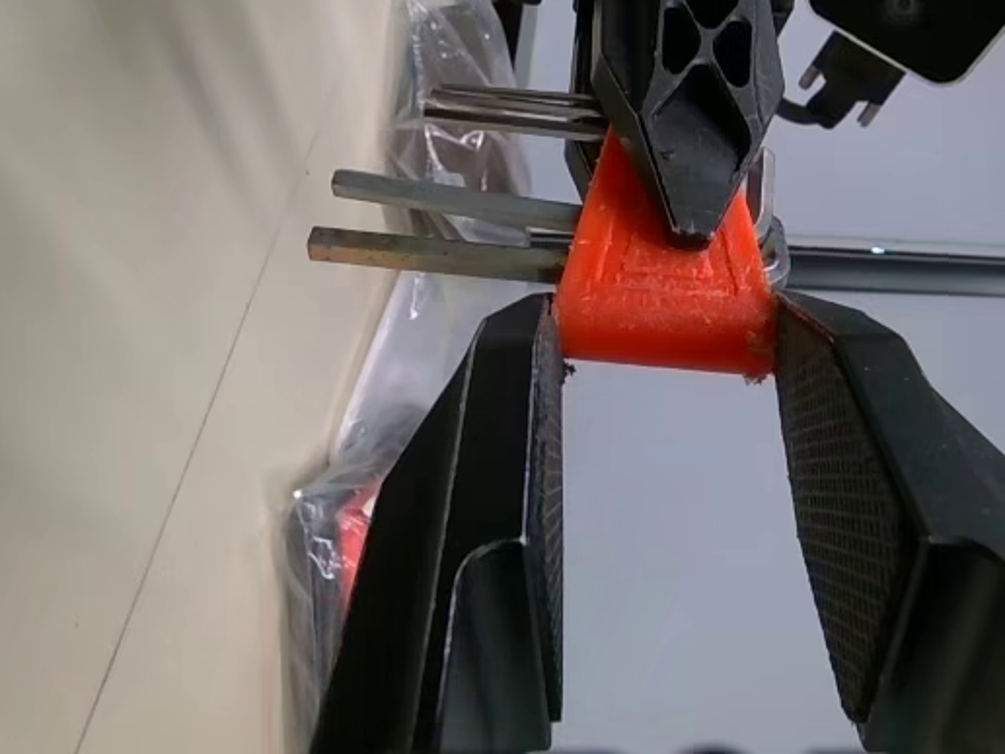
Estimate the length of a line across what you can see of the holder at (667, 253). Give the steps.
True span ~ 2.5 cm
Endpoints: (574, 243), (763, 265)
Span in the image = sqrt((763 - 574)**2 + (265 - 243)**2) = 190 px
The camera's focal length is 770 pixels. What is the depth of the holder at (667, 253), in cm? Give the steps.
Distance = focal length * true span / span in the image = 770 * 2.5 / 190 = 10.1 cm
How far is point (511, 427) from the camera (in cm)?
6.9
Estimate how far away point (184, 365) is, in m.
0.316
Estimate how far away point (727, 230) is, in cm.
10.2
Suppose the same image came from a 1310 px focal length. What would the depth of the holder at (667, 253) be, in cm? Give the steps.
Distance = focal length * true span / span in the image = 1310 * 2.5 / 190 = 17.2 cm
